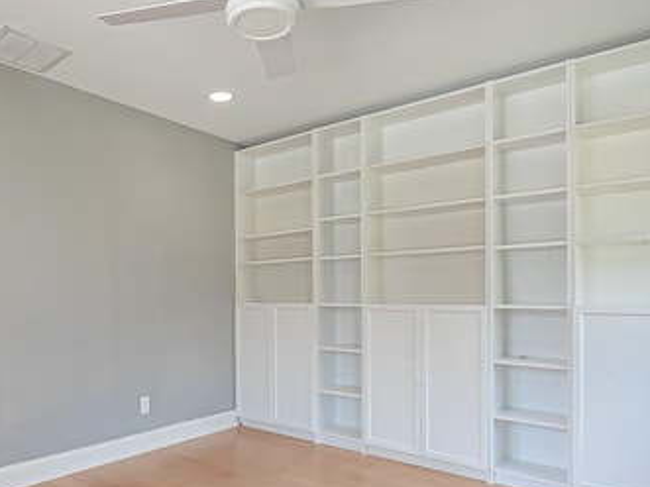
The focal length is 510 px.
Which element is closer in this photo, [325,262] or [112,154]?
[112,154]

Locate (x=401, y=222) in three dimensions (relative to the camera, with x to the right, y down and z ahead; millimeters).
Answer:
(521, -149, 4079)

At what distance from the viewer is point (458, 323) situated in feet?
11.6

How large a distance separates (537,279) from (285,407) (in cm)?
205

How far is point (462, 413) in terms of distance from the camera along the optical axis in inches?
137

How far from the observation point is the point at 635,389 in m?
3.07

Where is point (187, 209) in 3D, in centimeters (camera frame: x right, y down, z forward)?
(-116, -28, 410)

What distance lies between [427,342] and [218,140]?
241 centimetres

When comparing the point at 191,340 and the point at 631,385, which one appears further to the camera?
the point at 191,340

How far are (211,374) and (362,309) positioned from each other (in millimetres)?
1404

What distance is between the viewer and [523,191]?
3.61 meters

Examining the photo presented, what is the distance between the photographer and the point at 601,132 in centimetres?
336

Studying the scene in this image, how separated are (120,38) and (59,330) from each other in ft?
6.00

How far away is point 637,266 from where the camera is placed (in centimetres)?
335

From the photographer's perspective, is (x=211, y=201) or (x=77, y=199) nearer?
(x=77, y=199)

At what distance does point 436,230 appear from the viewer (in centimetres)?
396

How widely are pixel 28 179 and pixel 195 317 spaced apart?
175 cm

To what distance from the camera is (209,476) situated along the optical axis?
125 inches

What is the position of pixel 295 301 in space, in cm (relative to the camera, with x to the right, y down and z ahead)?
(-30, 52, 457)

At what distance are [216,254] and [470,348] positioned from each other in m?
2.11

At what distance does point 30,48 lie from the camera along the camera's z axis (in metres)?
2.58
